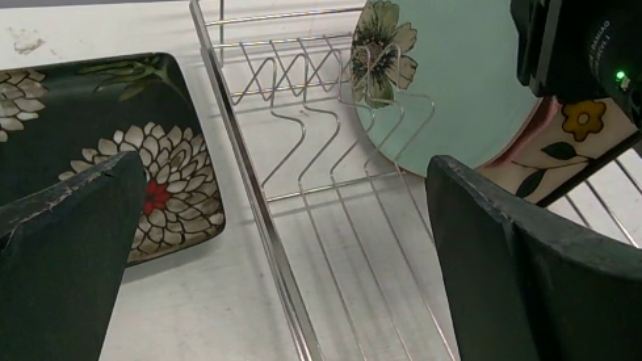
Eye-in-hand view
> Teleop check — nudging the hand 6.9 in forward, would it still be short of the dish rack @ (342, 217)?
Nope.
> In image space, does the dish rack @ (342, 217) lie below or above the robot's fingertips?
Below.
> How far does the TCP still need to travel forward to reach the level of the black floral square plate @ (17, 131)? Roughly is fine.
6 in.
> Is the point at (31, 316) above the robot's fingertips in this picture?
Nope.
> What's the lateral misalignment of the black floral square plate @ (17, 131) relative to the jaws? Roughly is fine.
Left by 9 in.
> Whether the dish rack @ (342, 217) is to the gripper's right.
Yep.
